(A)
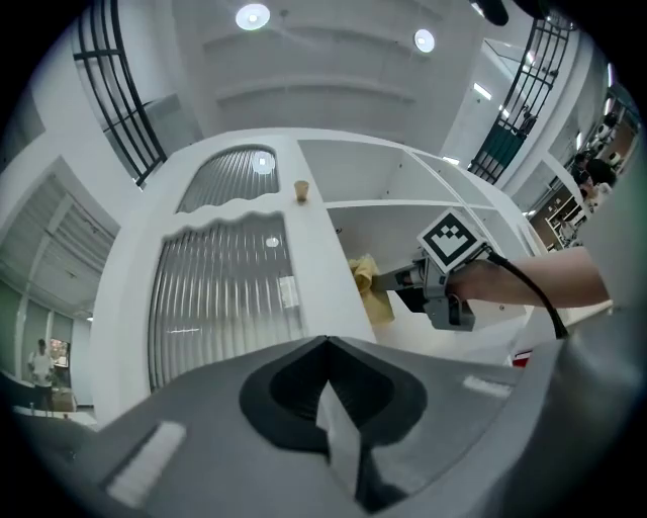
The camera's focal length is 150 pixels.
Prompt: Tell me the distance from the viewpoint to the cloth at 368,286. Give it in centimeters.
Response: 28.0 cm

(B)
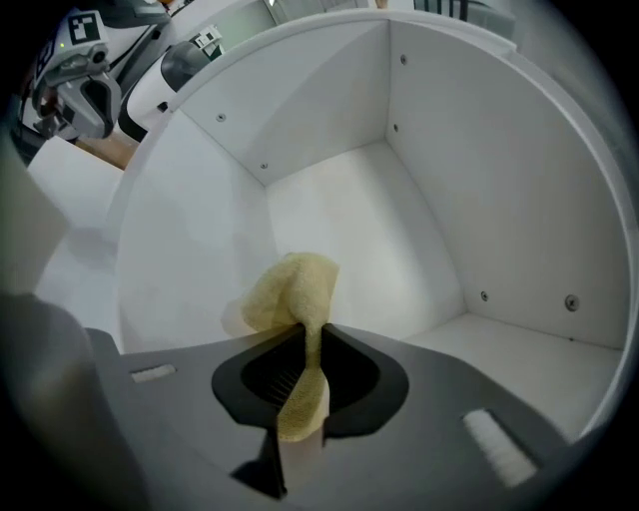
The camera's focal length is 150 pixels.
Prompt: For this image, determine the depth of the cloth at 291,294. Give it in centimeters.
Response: 11.2 cm

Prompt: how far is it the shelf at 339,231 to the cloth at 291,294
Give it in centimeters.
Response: 18.6 cm

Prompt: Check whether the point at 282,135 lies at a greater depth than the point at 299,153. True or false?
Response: False

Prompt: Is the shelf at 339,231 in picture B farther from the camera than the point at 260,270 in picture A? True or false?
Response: True

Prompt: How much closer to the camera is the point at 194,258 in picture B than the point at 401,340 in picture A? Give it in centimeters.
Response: 23.5 cm

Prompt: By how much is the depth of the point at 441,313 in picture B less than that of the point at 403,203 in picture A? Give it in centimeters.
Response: 5.8 cm

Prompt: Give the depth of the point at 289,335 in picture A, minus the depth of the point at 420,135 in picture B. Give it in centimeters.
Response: -4.1 cm

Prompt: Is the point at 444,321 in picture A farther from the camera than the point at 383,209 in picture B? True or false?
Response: False

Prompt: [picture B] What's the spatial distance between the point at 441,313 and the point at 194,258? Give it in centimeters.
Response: 35.1 cm

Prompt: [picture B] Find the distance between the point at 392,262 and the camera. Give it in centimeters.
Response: 23.9 cm

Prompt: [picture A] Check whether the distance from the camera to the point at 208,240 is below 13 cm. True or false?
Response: False

